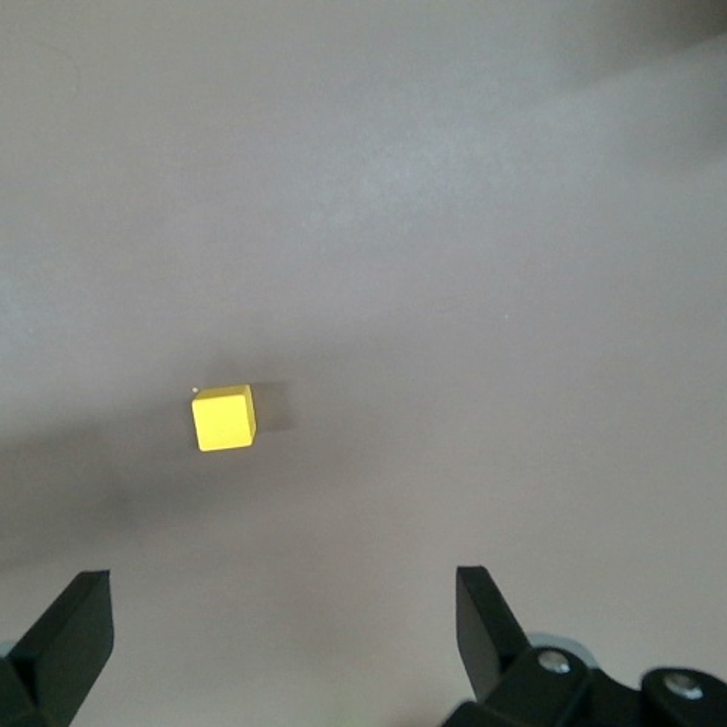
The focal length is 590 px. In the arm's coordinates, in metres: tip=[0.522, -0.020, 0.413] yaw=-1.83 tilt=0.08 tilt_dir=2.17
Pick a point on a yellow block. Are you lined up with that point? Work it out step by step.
Yellow block: at (223, 412)
Where the gripper would land: (330, 353)
Error right in the image: about -0.095 m
Error up in the image: about -0.046 m
Image right, in the arm's axes = (cos(yaw), sin(yaw)) = (cos(-1.83), sin(-1.83)) = (-0.256, -0.967)
Image up, in the arm's axes = (-sin(yaw), cos(yaw)) = (0.967, -0.256)
Move = error right * image right + error up * image up = -0.095 * (-0.256, -0.967) + (-0.046) * (0.967, -0.256) = (-0.020, 0.104) m
Target = tip + move = (0.522, -0.020) + (-0.020, 0.104) = (0.502, 0.084) m
Length of the move = sqrt((-0.020)^2 + 0.104^2) = 0.106 m
Lined up (within 0.02 m)? 0.106 >= 0.02, so no
